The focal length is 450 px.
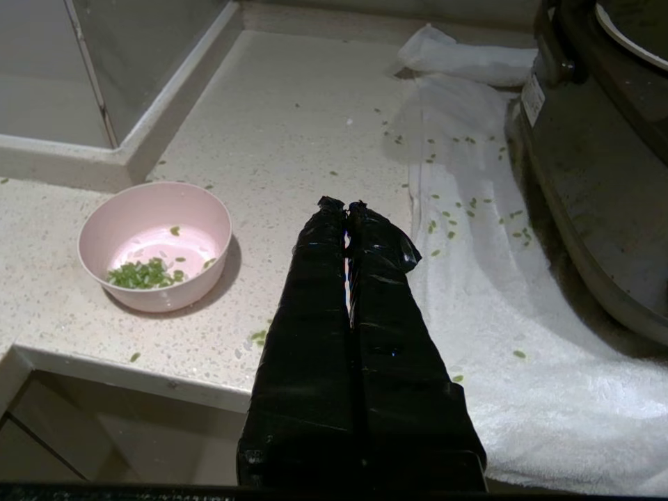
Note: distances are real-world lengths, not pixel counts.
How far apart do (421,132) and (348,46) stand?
0.238m

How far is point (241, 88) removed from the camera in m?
0.589

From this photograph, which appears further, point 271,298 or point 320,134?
point 320,134

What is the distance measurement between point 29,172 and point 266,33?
42.7cm

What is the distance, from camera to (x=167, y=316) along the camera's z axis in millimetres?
350

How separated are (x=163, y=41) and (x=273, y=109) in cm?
14.6

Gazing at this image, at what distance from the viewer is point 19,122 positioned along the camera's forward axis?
0.402 metres

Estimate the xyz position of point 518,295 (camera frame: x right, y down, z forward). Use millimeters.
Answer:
(152, 38, 390)

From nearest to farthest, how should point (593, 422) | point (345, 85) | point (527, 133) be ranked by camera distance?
point (593, 422)
point (527, 133)
point (345, 85)

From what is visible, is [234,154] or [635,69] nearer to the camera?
[635,69]

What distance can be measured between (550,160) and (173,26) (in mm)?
414

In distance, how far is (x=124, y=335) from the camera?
0.335 m

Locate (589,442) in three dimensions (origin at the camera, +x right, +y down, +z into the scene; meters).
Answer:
(0.168, 0.127, 0.311)

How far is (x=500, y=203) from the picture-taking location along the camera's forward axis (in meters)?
0.465

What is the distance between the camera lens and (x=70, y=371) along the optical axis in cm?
33.8

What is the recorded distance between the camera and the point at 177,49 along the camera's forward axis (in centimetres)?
51.5

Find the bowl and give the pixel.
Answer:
(158, 229)

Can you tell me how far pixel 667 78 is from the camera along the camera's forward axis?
1.049ft
